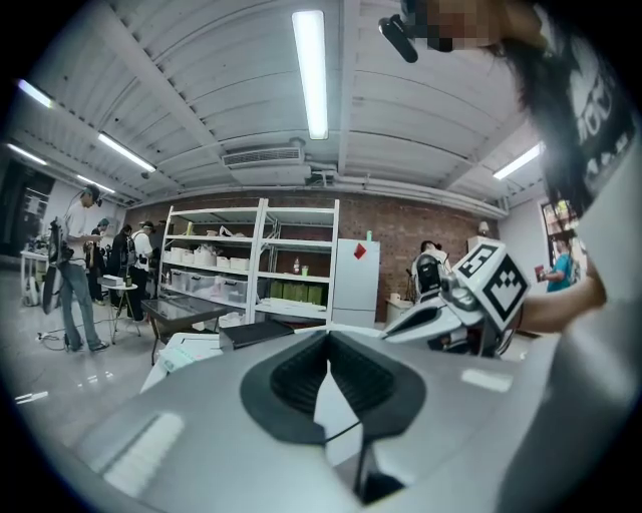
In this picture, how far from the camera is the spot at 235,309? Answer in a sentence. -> It's roughly 197 cm from the lens.
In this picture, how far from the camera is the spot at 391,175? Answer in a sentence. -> It's roughly 252 cm from the lens.
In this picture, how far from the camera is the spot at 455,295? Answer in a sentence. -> It's roughly 15 cm from the lens.
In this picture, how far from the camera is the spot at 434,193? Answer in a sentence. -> It's roughly 218 cm from the lens.
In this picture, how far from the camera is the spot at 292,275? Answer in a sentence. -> It's roughly 185 cm from the lens.
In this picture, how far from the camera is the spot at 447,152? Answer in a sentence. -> It's roughly 161 cm from the lens.
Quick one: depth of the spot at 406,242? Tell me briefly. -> About 246 cm.
